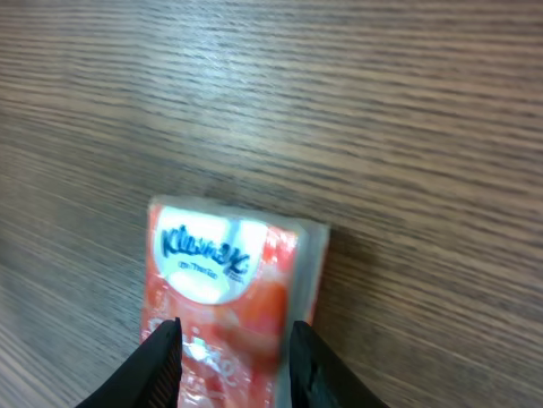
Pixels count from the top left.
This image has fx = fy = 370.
How far away along the pointing direction is the Kleenex tissue pack located at [230, 266] from the gripper fingertips? Report lengths in centimeters. Return JSON.
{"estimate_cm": 1.1}

In the gripper frame, what is the left/right and up/down move toward the Kleenex tissue pack located at [230, 266]? Report lengths in centimeters. Return JSON. Count left and up as positive.
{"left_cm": 0.1, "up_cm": 1.4}

